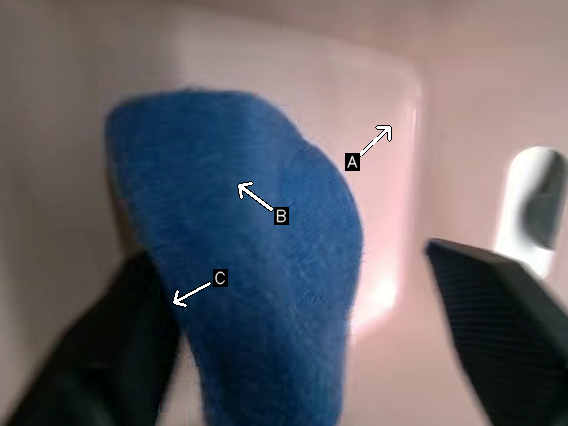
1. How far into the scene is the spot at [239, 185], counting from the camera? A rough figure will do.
about 3 in
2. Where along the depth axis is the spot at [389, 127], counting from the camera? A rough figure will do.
about 8 in
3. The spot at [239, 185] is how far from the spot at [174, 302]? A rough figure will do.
about 1 in
